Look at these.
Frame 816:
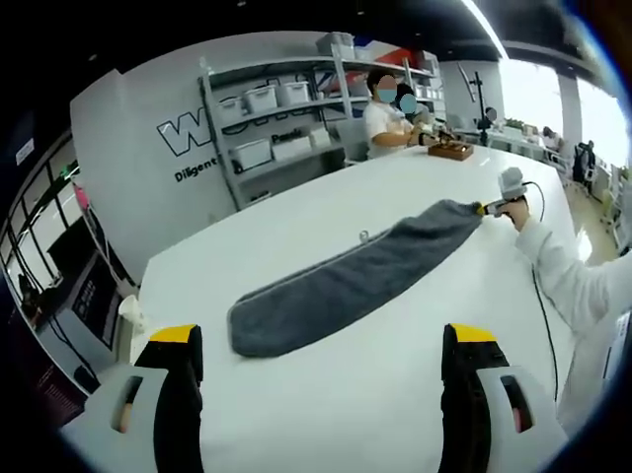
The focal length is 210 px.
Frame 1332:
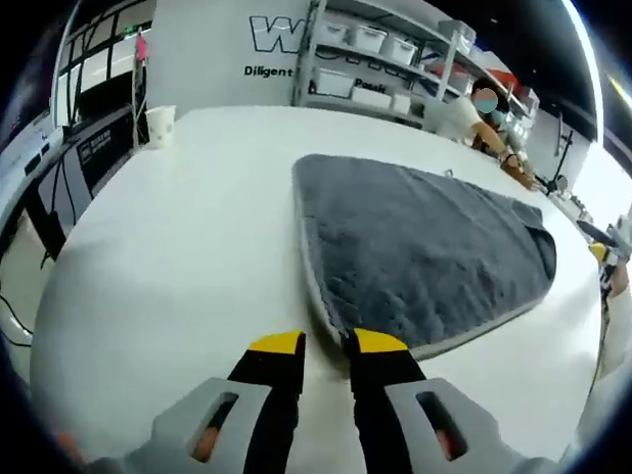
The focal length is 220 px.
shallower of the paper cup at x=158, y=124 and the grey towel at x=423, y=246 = the grey towel
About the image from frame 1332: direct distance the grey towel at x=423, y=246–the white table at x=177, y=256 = 0.8 ft
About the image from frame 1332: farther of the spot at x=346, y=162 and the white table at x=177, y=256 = the spot at x=346, y=162
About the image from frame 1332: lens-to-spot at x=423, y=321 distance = 0.5 ft
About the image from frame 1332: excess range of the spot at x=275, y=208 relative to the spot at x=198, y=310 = 0.3 ft
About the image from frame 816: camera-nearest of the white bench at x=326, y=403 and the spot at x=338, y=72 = the white bench at x=326, y=403
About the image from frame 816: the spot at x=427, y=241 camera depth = 1.5 ft
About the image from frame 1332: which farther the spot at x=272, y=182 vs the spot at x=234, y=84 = the spot at x=234, y=84
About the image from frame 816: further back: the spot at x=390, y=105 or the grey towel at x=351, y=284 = the spot at x=390, y=105
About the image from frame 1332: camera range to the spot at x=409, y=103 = 6.8 ft
